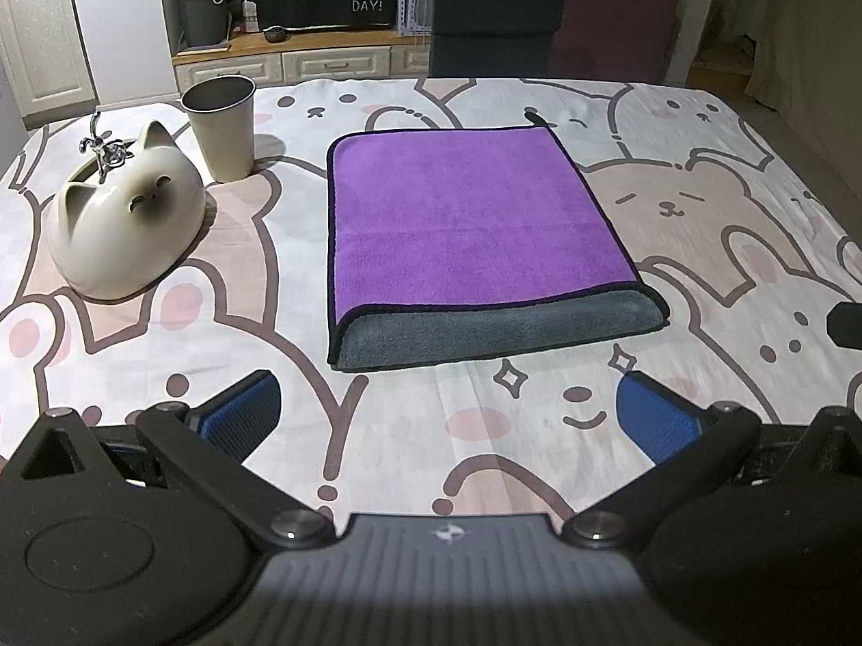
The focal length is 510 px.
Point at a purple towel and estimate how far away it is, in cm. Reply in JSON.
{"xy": [482, 236], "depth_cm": 51.2}
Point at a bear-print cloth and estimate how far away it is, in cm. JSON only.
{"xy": [748, 262], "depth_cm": 52.5}
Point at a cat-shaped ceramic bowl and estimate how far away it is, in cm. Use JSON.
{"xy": [117, 234], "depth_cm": 38.2}
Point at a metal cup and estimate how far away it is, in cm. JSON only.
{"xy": [212, 95], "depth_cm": 52.2}
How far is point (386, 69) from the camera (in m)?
2.188
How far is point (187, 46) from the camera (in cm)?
198.4
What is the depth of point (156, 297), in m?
0.423
